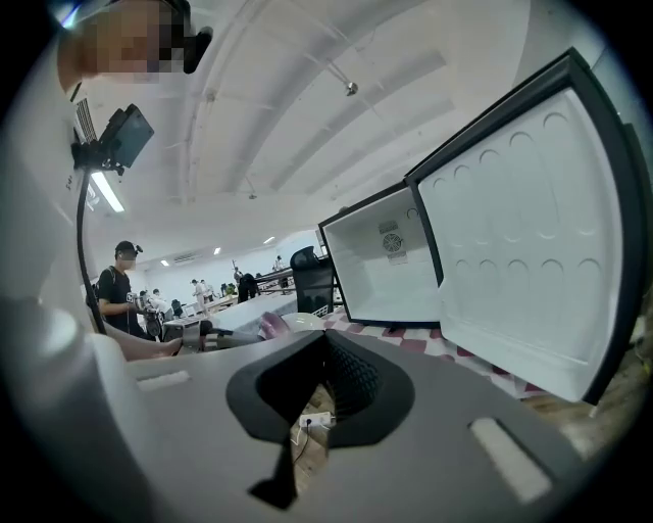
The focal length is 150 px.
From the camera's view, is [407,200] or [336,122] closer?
[407,200]

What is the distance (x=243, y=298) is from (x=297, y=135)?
3.644 metres

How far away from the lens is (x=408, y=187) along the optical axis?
0.400 metres

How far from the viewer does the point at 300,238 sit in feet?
18.345

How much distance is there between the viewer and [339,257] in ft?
2.269

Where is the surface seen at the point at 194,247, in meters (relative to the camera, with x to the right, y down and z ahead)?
(-4.235, -0.334, 4.005)

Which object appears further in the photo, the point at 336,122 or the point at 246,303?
the point at 336,122

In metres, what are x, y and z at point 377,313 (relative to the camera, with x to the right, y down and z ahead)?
(0.209, 0.233, 0.617)

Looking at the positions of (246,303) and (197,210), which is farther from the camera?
(197,210)

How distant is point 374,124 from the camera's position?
287.9 cm

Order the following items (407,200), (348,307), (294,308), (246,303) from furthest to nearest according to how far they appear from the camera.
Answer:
1. (246,303)
2. (294,308)
3. (348,307)
4. (407,200)

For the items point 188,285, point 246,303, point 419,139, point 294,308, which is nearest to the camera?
point 294,308

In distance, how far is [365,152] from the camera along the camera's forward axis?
12.819ft

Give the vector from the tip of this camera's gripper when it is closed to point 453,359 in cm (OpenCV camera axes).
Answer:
(33.7, 21.2, 18.7)

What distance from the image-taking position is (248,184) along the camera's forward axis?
3826 millimetres

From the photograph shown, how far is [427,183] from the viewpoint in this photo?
1.007 ft

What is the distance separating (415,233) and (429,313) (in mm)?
331

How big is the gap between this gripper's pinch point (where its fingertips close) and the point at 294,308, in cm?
145.5

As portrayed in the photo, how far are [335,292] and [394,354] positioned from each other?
1109 mm

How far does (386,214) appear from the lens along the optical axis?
0.644 m

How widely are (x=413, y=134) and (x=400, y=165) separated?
1191 mm

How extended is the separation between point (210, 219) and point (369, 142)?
16.560 feet

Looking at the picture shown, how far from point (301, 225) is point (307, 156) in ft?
7.393

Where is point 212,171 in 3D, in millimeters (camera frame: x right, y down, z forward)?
(-2716, -2062, 2863)

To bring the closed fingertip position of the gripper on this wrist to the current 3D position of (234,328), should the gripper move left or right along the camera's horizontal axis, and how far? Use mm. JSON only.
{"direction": "left", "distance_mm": 742}

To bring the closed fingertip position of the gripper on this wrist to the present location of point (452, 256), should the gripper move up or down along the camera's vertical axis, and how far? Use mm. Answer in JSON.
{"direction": "up", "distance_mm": 56}

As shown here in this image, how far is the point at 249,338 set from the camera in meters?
0.239
